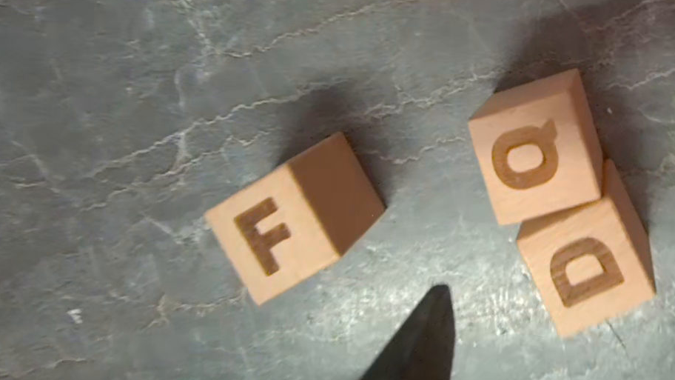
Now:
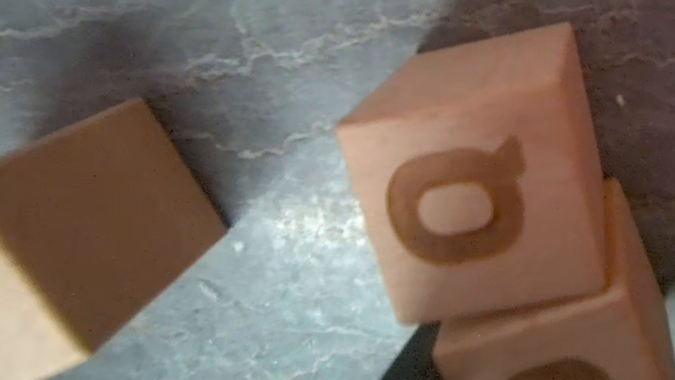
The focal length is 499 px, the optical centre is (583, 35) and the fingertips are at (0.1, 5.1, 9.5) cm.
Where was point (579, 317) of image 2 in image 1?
[588, 214]
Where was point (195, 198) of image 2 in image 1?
[370, 189]
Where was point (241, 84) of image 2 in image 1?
[396, 119]
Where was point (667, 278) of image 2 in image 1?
[648, 221]
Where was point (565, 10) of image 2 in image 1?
[574, 61]
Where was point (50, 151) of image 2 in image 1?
[318, 151]
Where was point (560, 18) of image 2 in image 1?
[572, 66]
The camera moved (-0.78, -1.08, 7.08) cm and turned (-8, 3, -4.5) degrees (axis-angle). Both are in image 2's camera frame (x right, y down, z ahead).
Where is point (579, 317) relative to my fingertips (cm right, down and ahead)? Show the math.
In image 1: (588, 214)
Lens distortion: small
Corrected for the turn = (588, 214) rotated by (8, -3, 4.5) degrees = (551, 138)
Disparity in y = 138 - 317 = -179 px
Pixels from centre = 138 - 35 = 103 px
Depth = (focal length · move down - pixels from centre · move ahead) / disparity = (499 · (-1.08) - 103 · 7.08) / (-179) = (-538.92 - 729.24) / (-179) = -1268.16 / (-179) = 7.1 cm
Right of the camera ≈ -0.1 cm
Down from the camera ≈ 3.8 cm
From the fingertips = (right, down, depth) - fingertips = (-0.1, 3.8, 7.1) - (0.1, 5.1, 9.5) = (-0.2, -1.3, -2.4) cm
If I closed now, would that point be between the fingertips? no
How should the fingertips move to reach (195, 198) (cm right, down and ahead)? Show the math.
In image 1: (370, 189)
Lens distortion: small
Corrected for the turn = (370, 189) rotated by (8, -3, 4.5) degrees = (337, 100)
Disparity in x = 337 - 195 = 142 px
Pixels from centre = 337 - 583 = -246 px
Depth = (focal length · move right - pixels from centre · move ahead) / disparity = (499 · (-0.78) - (-246) · 7.08) / 142 = (-389.22 - (-1741.68)) / 142 = 1352.46 / 142 = 9.5 cm
Right of the camera ≈ -7.4 cm
Down from the camera ≈ 2.9 cm
From the fingertips = (right, down, depth) - fingertips = (-7.4, 2.9, 9.5) - (0.1, 5.1, 9.5) = (-7.5, -2.2, 0.0) cm
If I closed now, would that point be between the fingertips? no
